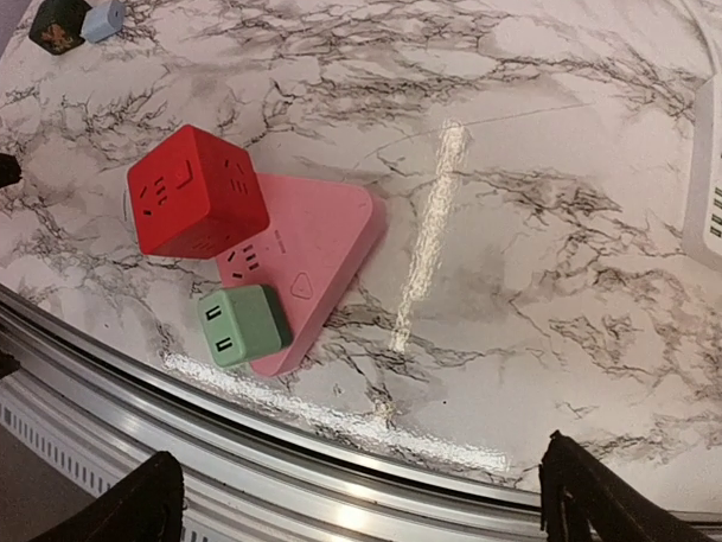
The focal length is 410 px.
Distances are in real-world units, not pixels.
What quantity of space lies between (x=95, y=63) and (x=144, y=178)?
0.275 m

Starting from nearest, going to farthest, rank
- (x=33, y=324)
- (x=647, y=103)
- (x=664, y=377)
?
(x=664, y=377), (x=647, y=103), (x=33, y=324)

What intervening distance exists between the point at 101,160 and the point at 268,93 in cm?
17.9

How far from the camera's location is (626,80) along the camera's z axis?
0.867 feet

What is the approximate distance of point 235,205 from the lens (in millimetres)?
219

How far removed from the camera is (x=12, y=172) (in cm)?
14.5

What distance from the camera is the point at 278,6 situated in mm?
317

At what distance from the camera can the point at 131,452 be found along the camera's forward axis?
293mm

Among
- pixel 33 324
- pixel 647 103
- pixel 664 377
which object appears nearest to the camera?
pixel 664 377

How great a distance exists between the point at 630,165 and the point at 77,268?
0.479m

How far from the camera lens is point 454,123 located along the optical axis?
0.923 ft

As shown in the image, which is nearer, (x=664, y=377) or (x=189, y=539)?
(x=664, y=377)

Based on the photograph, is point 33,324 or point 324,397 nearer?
point 324,397

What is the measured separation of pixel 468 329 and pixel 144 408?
10.44 inches

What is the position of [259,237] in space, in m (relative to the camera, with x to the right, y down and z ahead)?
(-0.065, -0.021, 0.255)

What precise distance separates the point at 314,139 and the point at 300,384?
17.9 centimetres

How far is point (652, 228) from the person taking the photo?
252 millimetres

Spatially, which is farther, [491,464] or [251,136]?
[251,136]

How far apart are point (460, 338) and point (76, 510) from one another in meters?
0.408

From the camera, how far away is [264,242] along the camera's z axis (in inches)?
9.96

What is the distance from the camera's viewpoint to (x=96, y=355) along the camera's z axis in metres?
0.308

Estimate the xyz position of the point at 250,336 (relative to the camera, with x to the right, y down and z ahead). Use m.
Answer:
(-0.058, 0.035, 0.211)

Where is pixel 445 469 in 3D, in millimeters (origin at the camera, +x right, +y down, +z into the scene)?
(59, 137, 258)
